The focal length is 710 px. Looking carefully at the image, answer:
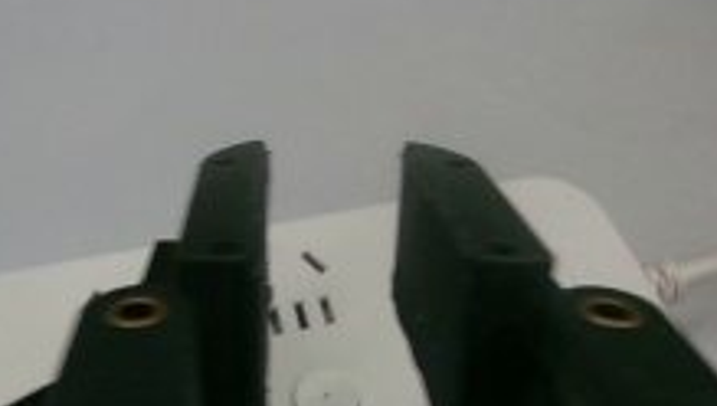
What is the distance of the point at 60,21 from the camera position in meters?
0.283

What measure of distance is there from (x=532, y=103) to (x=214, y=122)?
11.7cm

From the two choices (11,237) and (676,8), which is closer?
(11,237)

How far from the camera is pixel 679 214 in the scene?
9.58 inches

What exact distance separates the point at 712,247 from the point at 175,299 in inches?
8.08

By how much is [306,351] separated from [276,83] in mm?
131

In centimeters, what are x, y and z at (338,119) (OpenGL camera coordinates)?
(-0.8, 3.0, -25.8)

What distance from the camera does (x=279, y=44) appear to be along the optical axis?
28.3 centimetres

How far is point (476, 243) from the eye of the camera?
87 millimetres

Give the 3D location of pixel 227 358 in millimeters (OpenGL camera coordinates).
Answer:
(-16, -19, -83)

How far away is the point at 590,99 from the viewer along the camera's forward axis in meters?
0.276

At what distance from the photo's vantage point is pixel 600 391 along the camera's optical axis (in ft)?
0.226

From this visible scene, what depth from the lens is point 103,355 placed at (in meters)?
0.070

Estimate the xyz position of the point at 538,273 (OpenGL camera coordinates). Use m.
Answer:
(0.021, -0.008, -0.085)

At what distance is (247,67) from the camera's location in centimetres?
27.2

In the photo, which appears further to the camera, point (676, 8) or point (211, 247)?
point (676, 8)

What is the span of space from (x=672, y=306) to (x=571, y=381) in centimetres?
16.4

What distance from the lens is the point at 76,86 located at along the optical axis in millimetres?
259

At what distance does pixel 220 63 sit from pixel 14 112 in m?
0.078

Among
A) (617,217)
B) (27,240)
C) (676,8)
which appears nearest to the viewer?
(27,240)

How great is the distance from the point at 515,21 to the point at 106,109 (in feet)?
0.552

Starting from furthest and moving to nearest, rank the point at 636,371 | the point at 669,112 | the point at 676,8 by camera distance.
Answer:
1. the point at 676,8
2. the point at 669,112
3. the point at 636,371

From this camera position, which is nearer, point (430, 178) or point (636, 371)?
point (636, 371)
